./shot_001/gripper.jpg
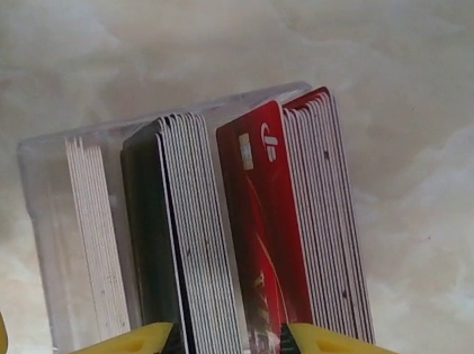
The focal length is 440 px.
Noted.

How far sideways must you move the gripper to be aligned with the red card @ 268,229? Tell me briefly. Just about 1.1cm right.
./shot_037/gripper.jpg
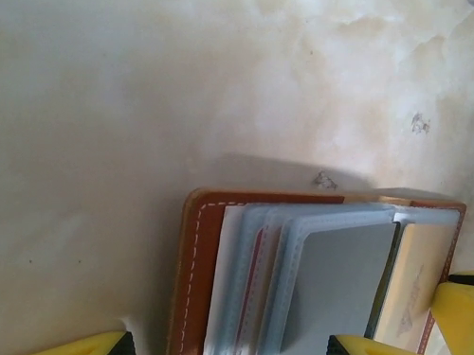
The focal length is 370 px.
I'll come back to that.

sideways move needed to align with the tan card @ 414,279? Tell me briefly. Best guess: 7.5cm right.
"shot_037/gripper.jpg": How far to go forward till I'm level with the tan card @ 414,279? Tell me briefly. About 5.6cm, forward only.
